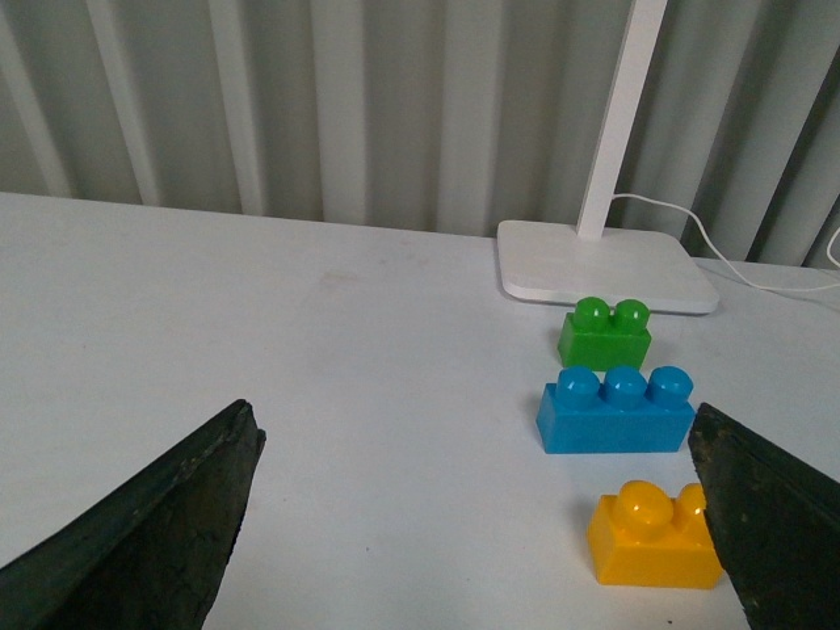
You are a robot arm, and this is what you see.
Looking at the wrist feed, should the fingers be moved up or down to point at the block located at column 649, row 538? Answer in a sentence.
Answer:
For the fingers to point right at the block located at column 649, row 538, the wrist-cam view says move down.
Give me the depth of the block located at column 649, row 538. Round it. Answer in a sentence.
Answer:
Measured from the camera, the block located at column 649, row 538 is 0.25 meters away.
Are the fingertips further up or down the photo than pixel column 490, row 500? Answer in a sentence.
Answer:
The fingertips are further up in the photo.
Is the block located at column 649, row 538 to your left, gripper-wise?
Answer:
no
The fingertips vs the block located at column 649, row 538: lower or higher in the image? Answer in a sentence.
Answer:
The fingertips are higher in the image.
